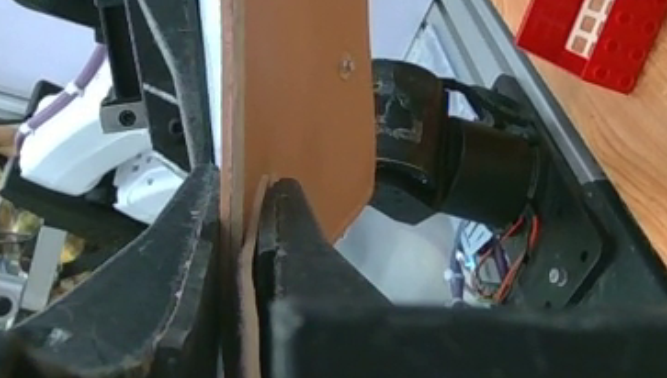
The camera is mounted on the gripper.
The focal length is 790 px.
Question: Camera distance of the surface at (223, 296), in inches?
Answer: 4.0

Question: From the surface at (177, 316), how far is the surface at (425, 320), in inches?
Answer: 2.0

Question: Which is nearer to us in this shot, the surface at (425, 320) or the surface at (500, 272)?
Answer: surface at (425, 320)

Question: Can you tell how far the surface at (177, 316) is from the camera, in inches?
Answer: 3.2

